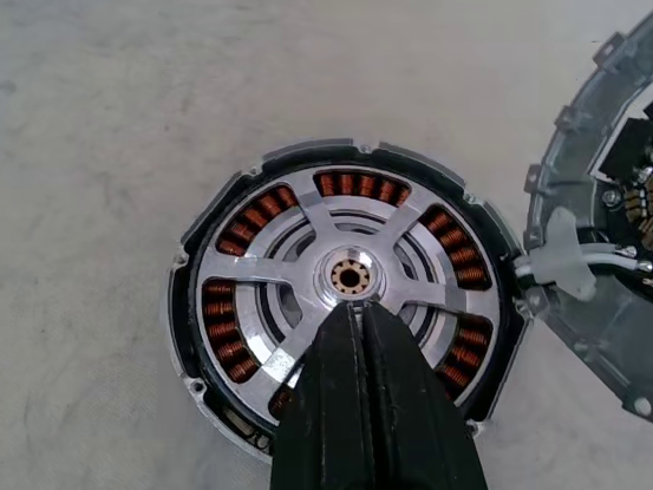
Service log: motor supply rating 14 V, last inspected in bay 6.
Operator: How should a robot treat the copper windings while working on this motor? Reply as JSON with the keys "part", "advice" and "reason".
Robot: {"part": "copper windings", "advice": "keep the gripper tips off them and avoid scraping or pressing them", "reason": "the thin insulation on the wire can be damaged easily"}
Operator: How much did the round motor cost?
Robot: The photo doesn't show what the motor cost, so I can't tell.
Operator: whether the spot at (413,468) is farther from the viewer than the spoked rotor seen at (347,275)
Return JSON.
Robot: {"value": false}
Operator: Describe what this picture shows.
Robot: A black gripper reaches over an opened round motor with a silver spoked wheel and copper coils on a pale surface, with part of a grey casing holding electronics at the right.
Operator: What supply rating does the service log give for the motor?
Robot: 14 V
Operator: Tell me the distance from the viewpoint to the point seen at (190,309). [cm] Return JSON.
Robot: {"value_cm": 12}
